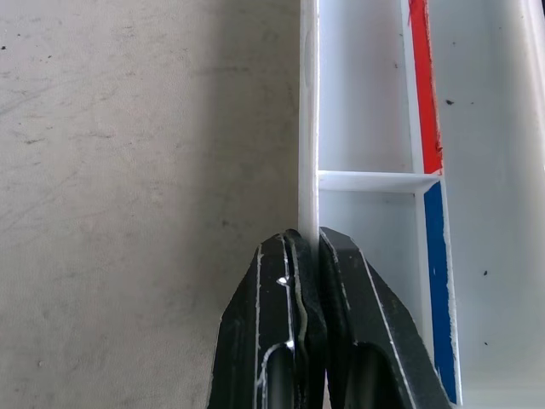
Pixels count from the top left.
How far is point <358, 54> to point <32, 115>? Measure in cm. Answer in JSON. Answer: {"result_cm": 12.3}
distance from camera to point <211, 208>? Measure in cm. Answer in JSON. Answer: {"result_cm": 11.1}
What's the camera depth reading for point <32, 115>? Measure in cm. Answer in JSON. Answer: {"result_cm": 11.8}
